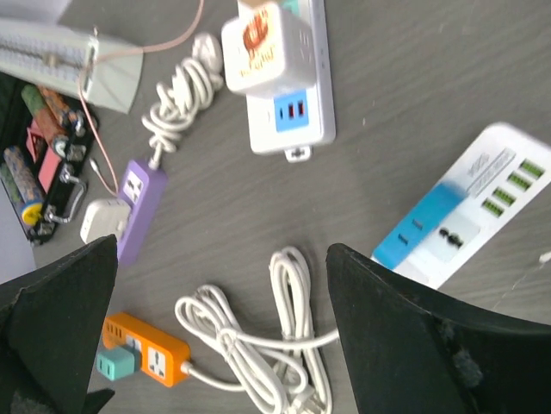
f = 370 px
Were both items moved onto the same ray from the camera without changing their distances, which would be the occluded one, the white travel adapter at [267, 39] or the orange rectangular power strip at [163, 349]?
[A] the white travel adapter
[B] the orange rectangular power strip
[B]
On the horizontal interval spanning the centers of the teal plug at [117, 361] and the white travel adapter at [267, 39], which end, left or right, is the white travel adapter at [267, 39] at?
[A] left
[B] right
[B]
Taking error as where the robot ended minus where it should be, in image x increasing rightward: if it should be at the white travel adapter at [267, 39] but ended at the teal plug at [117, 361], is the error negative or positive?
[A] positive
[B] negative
[B]
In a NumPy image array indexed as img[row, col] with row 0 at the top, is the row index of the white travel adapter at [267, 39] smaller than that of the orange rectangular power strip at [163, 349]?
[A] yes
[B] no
[A]
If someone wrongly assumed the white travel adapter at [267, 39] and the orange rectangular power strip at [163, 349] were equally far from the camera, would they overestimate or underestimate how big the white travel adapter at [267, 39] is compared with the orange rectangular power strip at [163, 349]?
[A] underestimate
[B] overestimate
[B]
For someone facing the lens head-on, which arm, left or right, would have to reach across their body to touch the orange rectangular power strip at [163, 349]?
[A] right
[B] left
[B]
